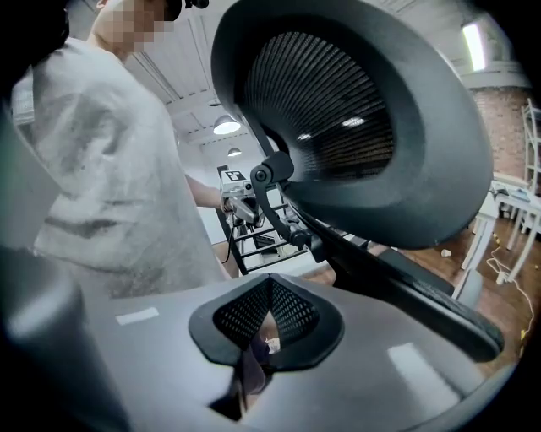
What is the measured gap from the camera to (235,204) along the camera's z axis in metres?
0.32

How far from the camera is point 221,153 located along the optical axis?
533.6 centimetres

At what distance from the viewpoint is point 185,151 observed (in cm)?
328.9

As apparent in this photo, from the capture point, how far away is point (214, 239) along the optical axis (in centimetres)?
361.3

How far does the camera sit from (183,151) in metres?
3.12

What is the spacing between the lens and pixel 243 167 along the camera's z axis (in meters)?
5.76

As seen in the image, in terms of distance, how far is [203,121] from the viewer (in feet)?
9.82
